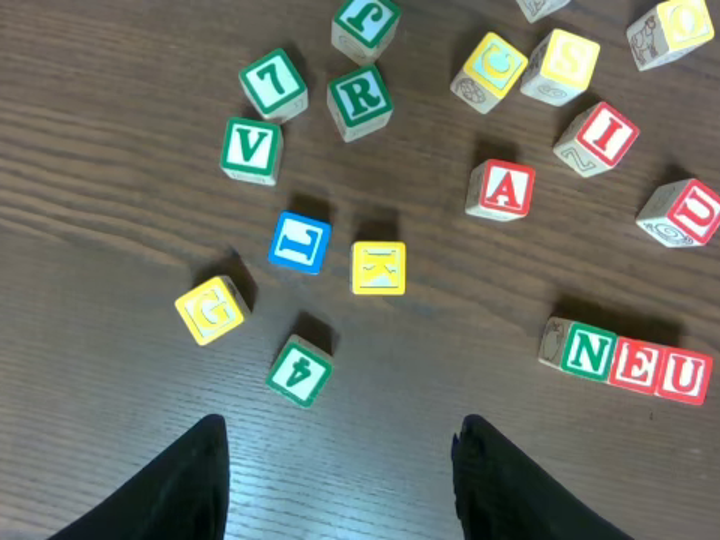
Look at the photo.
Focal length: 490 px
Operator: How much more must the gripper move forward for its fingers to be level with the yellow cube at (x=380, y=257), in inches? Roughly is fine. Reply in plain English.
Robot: The gripper's remaining advance to be level with the yellow cube at (x=380, y=257) is 7 in.
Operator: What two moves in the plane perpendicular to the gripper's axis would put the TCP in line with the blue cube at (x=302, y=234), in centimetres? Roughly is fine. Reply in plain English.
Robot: To center the blue cube at (x=302, y=234) on the tool axis, the gripper moves 2 cm to the left and 3 cm down.
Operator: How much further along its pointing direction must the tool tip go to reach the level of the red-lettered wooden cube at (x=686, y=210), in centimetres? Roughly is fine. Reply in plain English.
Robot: The red-lettered wooden cube at (x=686, y=210) lies ahead of the gripper tips, along the gripper axis, by 20 cm.
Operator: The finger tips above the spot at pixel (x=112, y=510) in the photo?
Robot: Yes.
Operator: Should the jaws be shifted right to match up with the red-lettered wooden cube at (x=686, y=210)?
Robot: Yes.
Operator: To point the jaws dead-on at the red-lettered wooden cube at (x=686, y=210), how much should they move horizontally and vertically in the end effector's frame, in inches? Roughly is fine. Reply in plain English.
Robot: To center the red-lettered wooden cube at (x=686, y=210) on the tool axis, the gripper moves 8 in to the right and 1 in down.
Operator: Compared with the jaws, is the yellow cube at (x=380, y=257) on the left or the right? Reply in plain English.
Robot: In this image, the yellow cube at (x=380, y=257) sits on the gripper's right.
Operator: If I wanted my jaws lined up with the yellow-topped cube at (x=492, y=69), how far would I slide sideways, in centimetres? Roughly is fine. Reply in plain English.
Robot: To line the gripper up with the yellow-topped cube at (x=492, y=69), it needs to move 9 cm to the right.
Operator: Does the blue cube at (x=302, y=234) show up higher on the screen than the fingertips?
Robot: Yes.
